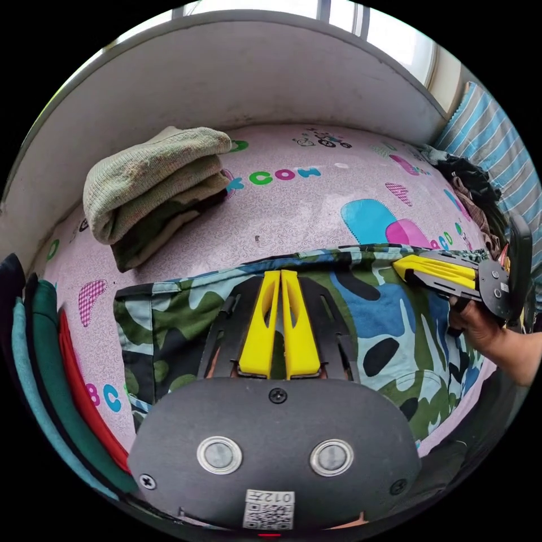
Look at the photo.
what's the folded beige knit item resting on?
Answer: It's resting on the pale pink patterned sheet or mat.
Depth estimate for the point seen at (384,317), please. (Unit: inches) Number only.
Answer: 6.7
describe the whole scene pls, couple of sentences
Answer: A camouflage garment is spread on a pale pink surface printed with colorful letters and shapes, with a black and yellow gripper in front and a second one held by a hand on the right. A folded beige knit item sits behind it, and teal, red and dark fabrics are stacked at the left edge. A whitish wall runs along the back with windows above, and there's blue striped fabric at the upper right.
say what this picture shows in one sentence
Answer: A fisheye view of yellow-tipped grippers at a blue and green camouflage garment laid out on a pink patterned surface, with other folded fabrics around it.
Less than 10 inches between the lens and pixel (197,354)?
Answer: yes
